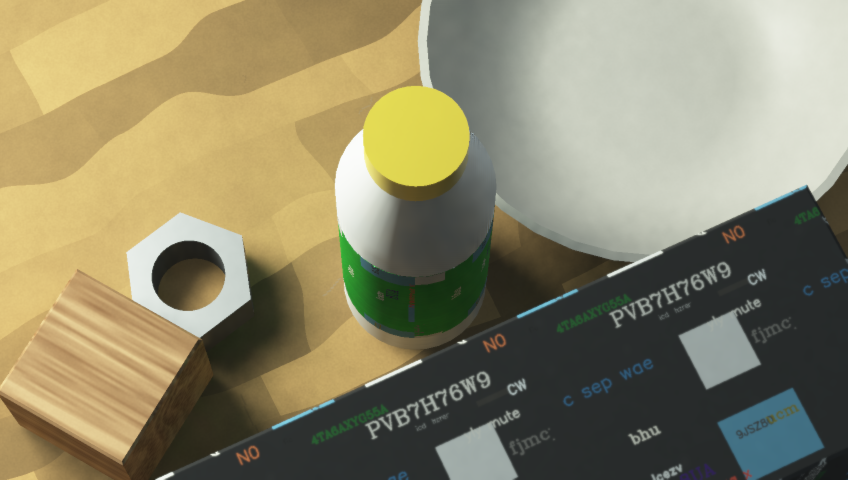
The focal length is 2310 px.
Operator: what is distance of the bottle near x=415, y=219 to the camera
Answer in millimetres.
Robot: Approximately 665 mm
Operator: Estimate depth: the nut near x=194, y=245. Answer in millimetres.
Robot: Approximately 770 mm
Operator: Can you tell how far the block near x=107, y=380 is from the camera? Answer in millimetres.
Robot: Approximately 723 mm
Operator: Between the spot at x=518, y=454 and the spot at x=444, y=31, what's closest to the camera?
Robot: The spot at x=518, y=454
